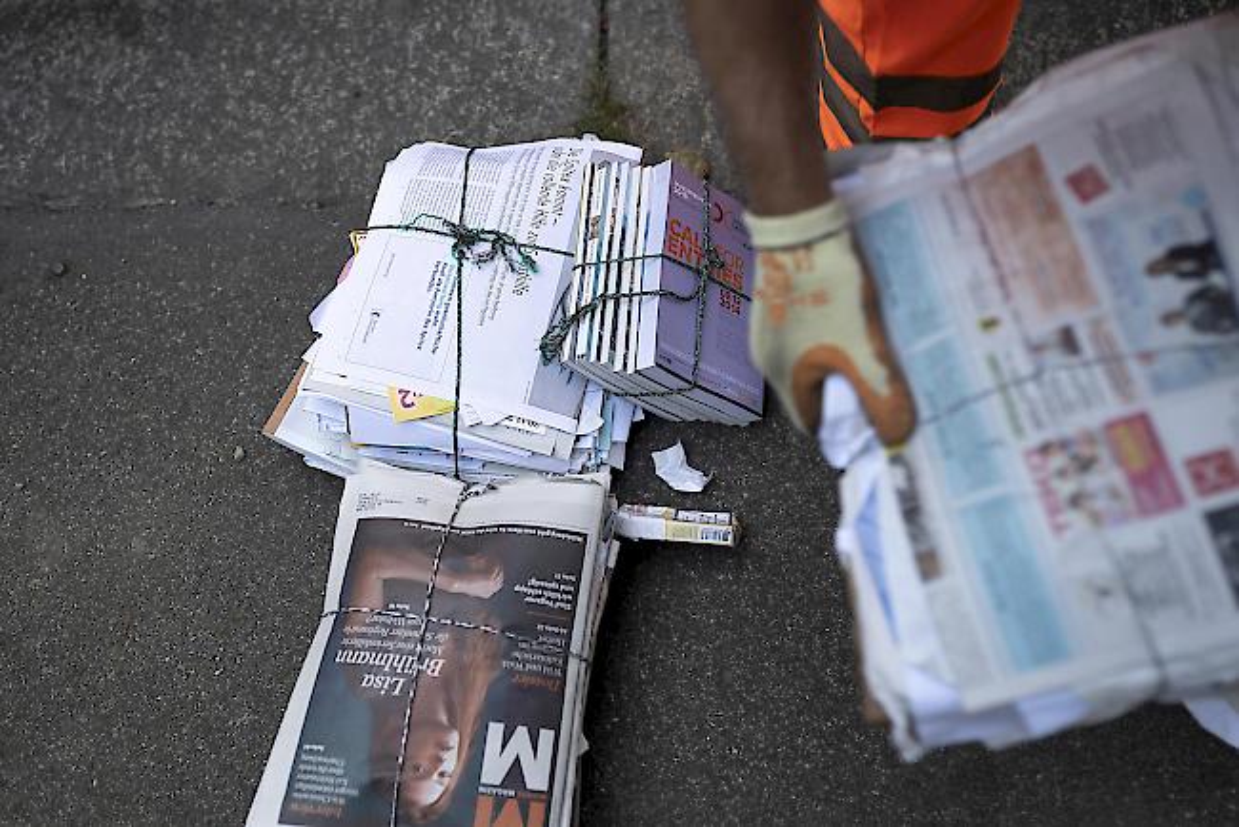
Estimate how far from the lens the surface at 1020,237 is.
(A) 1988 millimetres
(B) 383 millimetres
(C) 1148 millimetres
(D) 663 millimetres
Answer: (C) 1148 millimetres
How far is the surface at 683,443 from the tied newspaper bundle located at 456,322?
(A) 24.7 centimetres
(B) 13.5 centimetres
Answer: (A) 24.7 centimetres
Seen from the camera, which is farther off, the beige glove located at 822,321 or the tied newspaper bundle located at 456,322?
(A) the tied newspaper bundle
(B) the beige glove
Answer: (A) the tied newspaper bundle
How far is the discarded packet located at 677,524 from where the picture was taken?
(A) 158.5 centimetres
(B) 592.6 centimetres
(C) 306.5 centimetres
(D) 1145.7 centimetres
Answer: (A) 158.5 centimetres
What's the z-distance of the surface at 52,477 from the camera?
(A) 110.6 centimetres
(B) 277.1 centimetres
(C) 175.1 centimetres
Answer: (C) 175.1 centimetres
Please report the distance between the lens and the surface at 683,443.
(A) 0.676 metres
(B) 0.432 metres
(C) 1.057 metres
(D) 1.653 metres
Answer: (D) 1.653 metres
